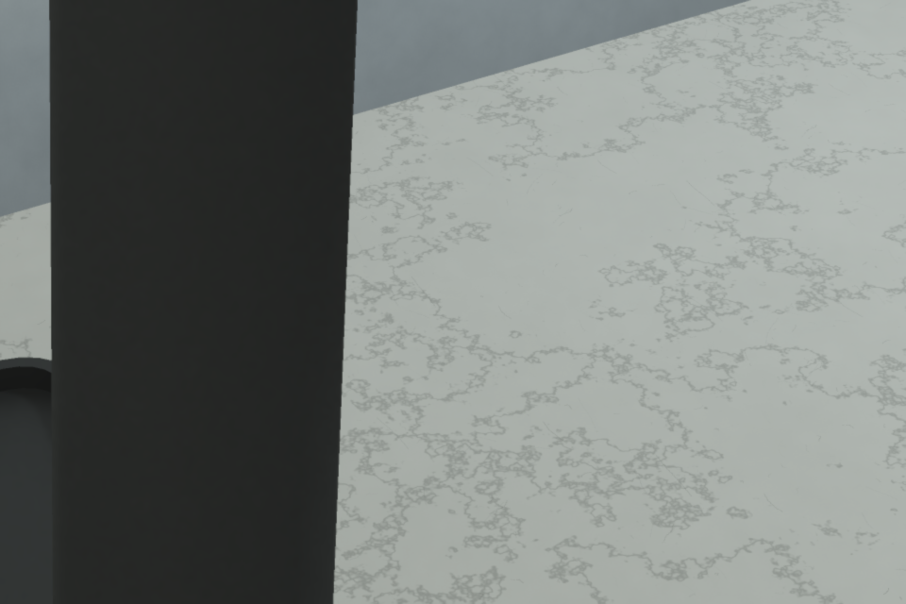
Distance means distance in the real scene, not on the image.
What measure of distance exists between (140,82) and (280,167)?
0.096 feet

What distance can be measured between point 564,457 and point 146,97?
50.1cm

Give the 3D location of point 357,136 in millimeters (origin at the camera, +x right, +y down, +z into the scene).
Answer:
(-56, -97, 1071)

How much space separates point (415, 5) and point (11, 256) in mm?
458

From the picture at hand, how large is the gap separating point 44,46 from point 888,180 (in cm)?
52.4

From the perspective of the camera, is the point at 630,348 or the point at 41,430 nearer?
the point at 41,430

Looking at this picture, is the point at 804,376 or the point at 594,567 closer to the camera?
the point at 594,567

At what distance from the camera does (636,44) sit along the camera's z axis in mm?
1193

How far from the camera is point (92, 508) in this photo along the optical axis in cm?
34.8

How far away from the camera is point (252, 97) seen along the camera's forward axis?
0.323m

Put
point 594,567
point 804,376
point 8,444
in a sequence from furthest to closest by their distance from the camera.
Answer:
point 804,376 → point 8,444 → point 594,567

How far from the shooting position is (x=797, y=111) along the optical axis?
3.637 feet

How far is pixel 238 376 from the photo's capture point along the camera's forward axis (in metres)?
0.336

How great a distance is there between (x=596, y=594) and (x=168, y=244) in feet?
1.405

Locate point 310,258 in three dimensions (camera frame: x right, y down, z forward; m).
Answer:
(-0.026, -0.008, 0.339)

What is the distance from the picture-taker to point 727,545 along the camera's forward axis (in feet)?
2.459

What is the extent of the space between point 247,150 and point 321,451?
6.5 centimetres

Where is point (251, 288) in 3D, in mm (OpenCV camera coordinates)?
(-37, -2, 332)

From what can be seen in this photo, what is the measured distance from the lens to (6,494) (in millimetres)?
766

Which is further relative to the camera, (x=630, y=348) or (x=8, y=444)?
(x=630, y=348)

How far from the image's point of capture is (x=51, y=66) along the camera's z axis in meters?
0.340

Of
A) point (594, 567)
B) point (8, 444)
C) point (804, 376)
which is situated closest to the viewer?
point (594, 567)

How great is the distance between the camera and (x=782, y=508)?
2.532 feet
